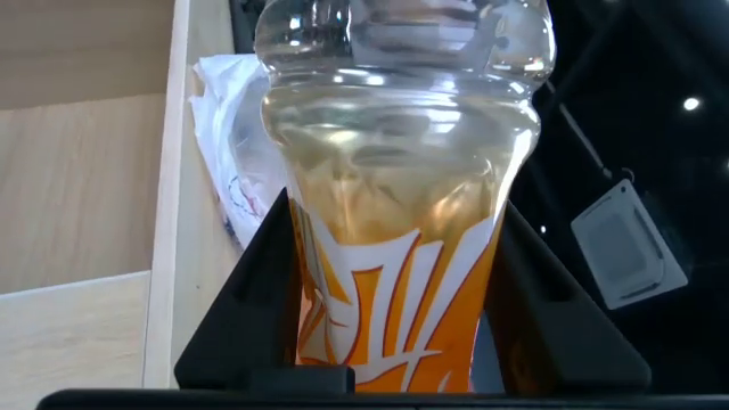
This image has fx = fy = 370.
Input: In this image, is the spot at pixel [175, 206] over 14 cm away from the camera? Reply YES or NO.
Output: YES.
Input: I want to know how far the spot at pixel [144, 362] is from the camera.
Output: Approximately 26.2 cm.
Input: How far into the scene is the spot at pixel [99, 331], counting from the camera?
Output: Around 27.5 cm.
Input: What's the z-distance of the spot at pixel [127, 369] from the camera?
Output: It's about 26.1 cm away.
